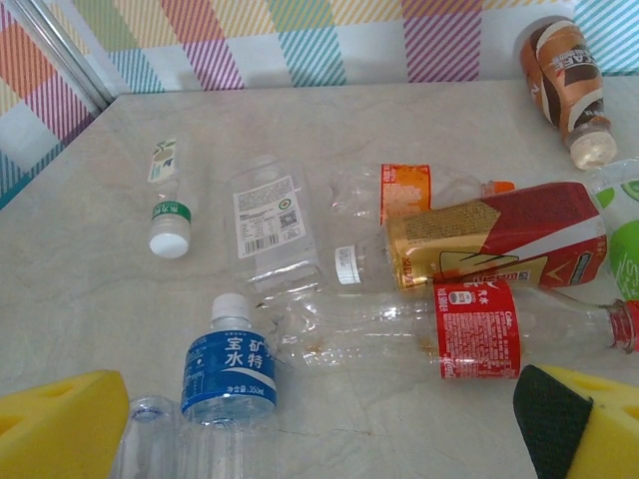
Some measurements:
What is the depth value of the spot at column 513, row 325?
9 inches
camera to the spot at column 544, row 249 distance pls
10 inches
Am I right that the spot at column 439, row 397 is closer to the camera than the spot at column 33, row 90, or not?
yes
How far does the spot at column 581, row 345 lie from the point of view of this shot?
10 inches
In this image, is the spot at column 331, row 77 over 10 inches away from the camera?
yes
distance from camera to the spot at column 630, row 168?
11 inches
Straight-line distance, the spot at column 513, row 325 to the spot at column 33, row 90?
32 inches
